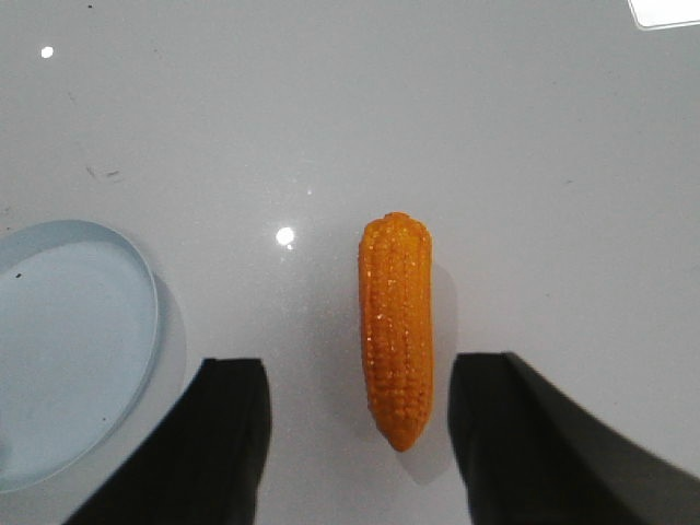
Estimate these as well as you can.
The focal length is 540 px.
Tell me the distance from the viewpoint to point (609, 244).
Its depth is about 34.6 centimeters.

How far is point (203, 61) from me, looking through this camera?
Somewhere near 47.6 centimeters.

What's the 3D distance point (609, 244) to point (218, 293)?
Approximately 26.1 centimeters.

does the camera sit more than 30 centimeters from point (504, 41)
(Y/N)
Y

